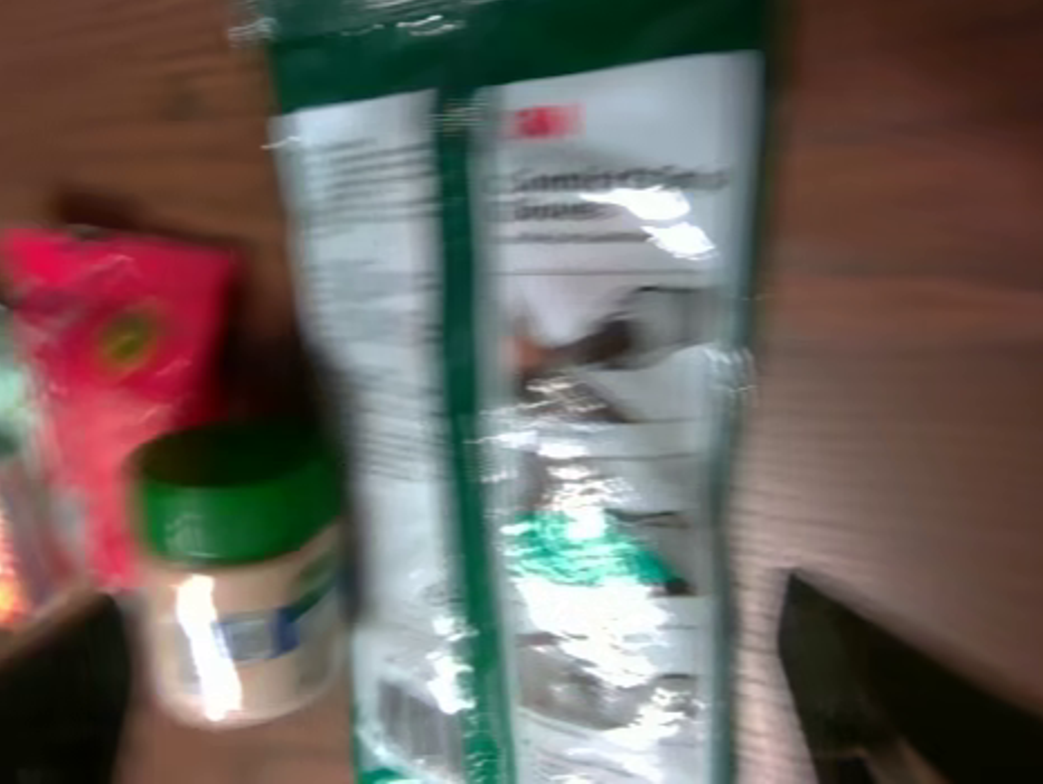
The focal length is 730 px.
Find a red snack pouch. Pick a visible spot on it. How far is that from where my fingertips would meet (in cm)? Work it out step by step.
Where the fingertips would meet: pixel (434, 644), depth ≈ 9.5 cm
Red snack pouch: pixel (121, 303), depth ≈ 26.3 cm
Ahead = object depth - fingertip depth = 26.3 - 9.5 = 16.8 cm
Right of the fingertips ≈ -11.4 cm
Down from the fingertips ≈ -6.2 cm
Straight-line distance = sqrt(ahead^2 + right^2 + down^2) = sqrt(16.8^2 + (-11.4)^2 + (-6.2)^2) = 21.2 cm
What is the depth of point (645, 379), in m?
0.182
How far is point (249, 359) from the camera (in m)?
0.268
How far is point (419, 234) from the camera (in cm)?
20.2
